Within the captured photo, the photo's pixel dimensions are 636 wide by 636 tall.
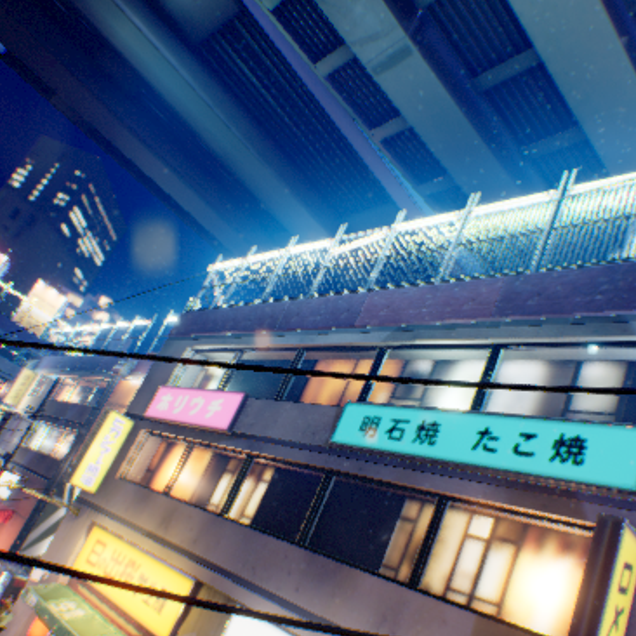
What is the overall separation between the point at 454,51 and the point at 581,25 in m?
5.01

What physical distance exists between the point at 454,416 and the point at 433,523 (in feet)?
6.25

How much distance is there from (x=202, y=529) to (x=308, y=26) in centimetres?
1944

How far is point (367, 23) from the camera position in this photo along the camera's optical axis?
19.9 metres

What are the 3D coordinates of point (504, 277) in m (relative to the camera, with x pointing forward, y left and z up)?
(10.88, -3.61, 0.72)

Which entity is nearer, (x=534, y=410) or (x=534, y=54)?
(x=534, y=410)

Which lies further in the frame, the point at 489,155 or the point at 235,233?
the point at 235,233

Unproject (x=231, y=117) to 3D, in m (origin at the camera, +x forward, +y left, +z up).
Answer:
(29.27, 4.23, 9.68)

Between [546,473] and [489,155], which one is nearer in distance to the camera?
[546,473]

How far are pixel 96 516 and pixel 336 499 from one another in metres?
8.43

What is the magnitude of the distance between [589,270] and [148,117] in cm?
2968

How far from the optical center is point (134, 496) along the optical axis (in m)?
14.9

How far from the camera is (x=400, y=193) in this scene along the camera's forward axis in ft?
103

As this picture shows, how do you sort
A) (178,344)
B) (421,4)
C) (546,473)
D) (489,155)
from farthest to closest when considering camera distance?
1. (489,155)
2. (421,4)
3. (178,344)
4. (546,473)

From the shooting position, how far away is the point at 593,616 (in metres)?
5.67

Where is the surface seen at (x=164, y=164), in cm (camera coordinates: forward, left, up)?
(3427, 897, 872)

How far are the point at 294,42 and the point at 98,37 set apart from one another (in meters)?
12.2

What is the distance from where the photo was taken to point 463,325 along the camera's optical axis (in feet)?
35.5

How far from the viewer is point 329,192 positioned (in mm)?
32738

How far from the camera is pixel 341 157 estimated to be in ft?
99.3

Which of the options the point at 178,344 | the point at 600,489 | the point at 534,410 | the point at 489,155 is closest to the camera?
the point at 600,489

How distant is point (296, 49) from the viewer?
943 inches

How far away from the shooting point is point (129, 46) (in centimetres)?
2739
